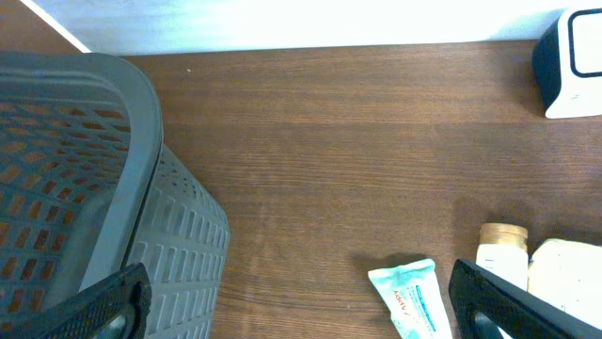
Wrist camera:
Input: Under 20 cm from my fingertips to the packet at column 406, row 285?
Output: Nope.
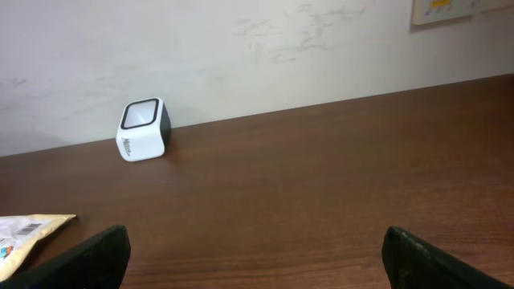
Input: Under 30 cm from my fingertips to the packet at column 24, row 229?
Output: Nope.
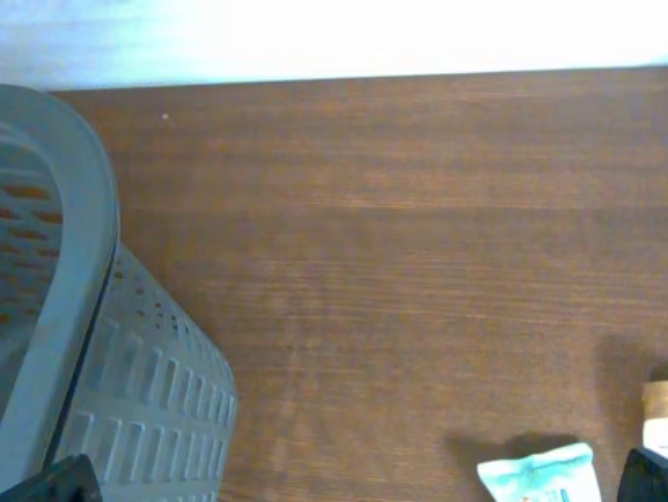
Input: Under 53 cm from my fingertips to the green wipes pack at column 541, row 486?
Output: Yep.
